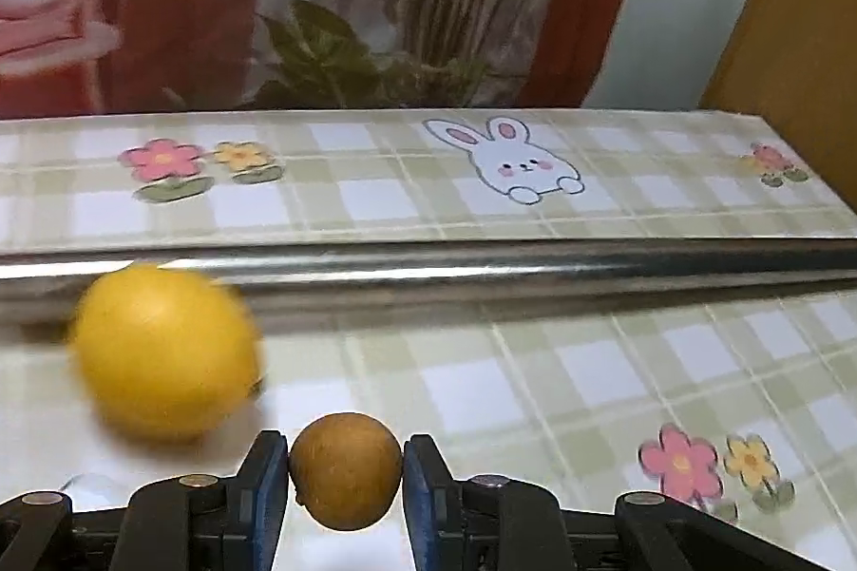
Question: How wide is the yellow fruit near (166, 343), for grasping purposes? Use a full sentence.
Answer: The estimated width of the yellow fruit near (166, 343) is 5.7 centimetres.

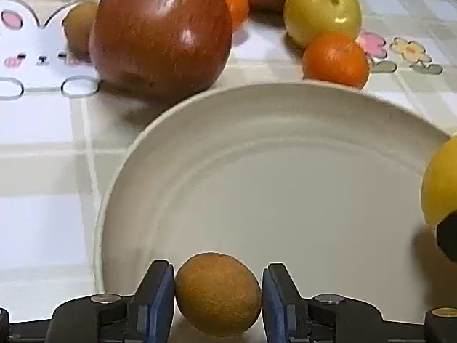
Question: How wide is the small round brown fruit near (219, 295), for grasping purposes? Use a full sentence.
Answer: The estimated width of the small round brown fruit near (219, 295) is 2.5 centimetres.

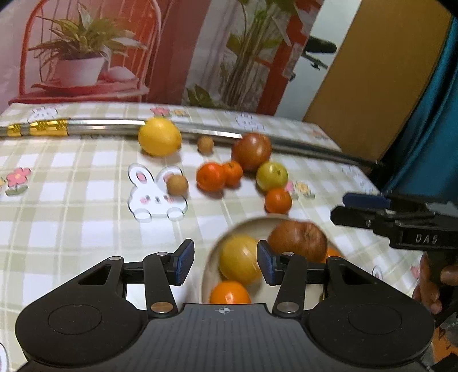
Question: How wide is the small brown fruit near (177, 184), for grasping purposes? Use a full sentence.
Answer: The estimated width of the small brown fruit near (177, 184) is 2.6 centimetres.

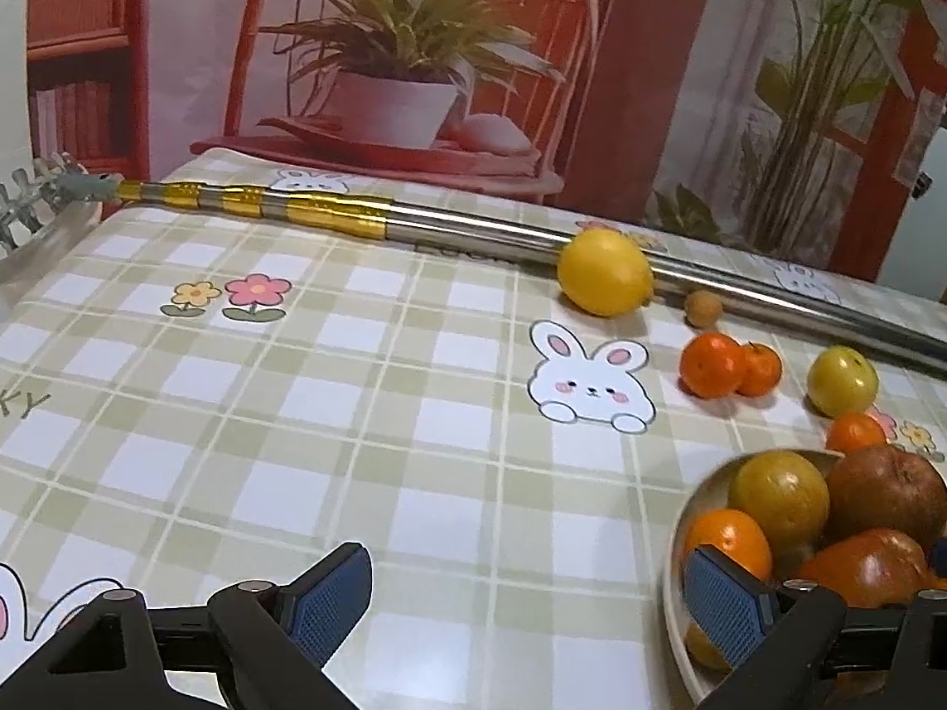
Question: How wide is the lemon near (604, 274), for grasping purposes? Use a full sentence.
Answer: The estimated width of the lemon near (604, 274) is 5.5 centimetres.

